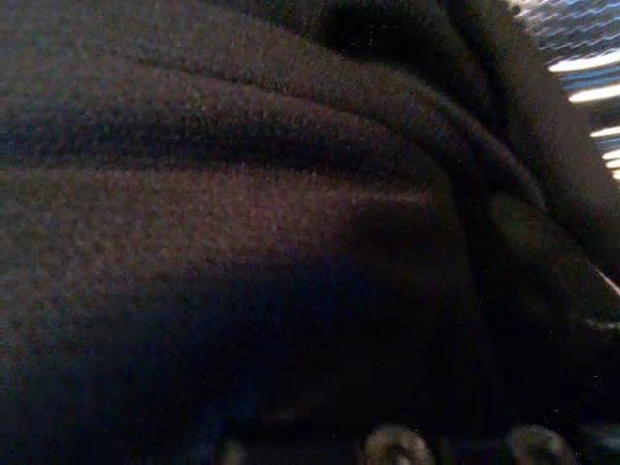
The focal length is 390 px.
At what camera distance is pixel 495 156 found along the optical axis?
0.248ft

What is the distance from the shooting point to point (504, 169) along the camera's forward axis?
0.248ft

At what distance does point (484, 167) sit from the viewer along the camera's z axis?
74 millimetres

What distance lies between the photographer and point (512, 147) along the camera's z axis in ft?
0.26

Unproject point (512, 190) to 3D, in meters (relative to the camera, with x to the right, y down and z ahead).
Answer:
(0.039, -0.007, 0.075)

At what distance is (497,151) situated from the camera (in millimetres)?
76

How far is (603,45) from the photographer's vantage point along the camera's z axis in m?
0.34

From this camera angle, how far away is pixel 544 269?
63mm

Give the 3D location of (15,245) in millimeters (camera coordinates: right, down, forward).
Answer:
(-46, 3, 61)

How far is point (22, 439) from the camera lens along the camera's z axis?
0.291 ft

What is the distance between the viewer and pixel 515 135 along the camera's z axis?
0.258ft
